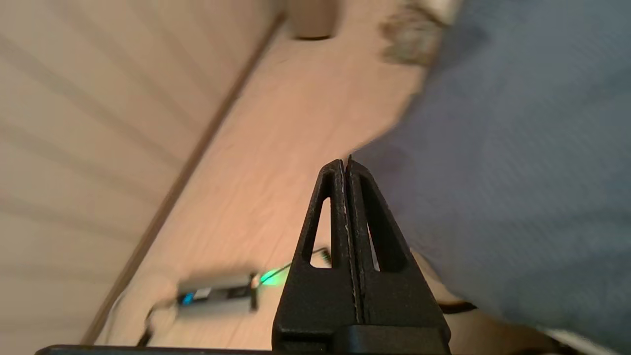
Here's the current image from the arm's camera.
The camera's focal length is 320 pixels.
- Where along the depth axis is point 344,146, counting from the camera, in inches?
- about 46.9 in
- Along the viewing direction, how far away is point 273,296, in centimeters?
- about 99.0 cm
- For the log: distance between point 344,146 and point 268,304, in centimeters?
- about 60.7 cm
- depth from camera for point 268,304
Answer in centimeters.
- about 98.2 cm
